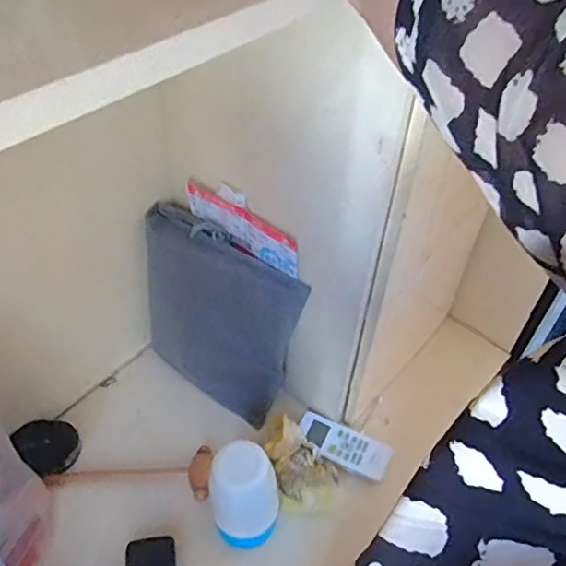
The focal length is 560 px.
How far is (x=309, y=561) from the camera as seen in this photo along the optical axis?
0.670 metres

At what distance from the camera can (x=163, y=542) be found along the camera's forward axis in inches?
26.78

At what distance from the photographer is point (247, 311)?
2.385 feet

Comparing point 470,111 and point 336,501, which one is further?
point 336,501

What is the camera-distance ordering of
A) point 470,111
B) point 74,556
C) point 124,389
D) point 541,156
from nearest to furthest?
point 541,156
point 470,111
point 74,556
point 124,389

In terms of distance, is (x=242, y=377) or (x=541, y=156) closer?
(x=541, y=156)

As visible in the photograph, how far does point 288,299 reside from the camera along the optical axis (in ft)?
2.249

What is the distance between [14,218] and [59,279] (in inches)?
4.13

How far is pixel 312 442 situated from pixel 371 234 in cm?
33.8

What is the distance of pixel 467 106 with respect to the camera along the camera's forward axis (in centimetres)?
21.7

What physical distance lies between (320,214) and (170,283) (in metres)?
0.267

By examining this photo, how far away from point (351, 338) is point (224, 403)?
250 millimetres

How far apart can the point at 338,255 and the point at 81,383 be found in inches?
18.37

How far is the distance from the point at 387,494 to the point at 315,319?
0.250 meters

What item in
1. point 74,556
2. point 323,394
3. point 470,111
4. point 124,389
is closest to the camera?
point 470,111

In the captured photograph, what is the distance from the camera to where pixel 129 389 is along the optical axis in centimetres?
86.6

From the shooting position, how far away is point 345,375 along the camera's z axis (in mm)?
730

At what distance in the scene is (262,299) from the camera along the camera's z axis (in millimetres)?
703

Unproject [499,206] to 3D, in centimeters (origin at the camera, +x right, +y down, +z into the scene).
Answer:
(8.8, -3.1, 23.0)

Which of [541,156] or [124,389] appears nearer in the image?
[541,156]

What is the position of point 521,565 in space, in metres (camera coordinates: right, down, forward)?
(0.080, 0.095, 0.190)

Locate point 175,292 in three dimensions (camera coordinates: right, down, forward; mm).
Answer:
(-145, 13, 759)

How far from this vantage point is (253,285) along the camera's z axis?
2.288ft
